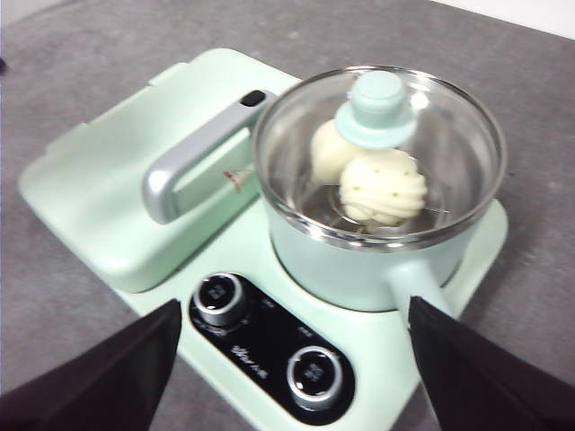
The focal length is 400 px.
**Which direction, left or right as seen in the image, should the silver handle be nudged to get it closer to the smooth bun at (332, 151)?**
right

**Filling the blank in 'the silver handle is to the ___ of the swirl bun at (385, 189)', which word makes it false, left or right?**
right

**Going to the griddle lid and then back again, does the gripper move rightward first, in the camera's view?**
no

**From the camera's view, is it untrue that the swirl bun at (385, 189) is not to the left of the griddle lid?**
no

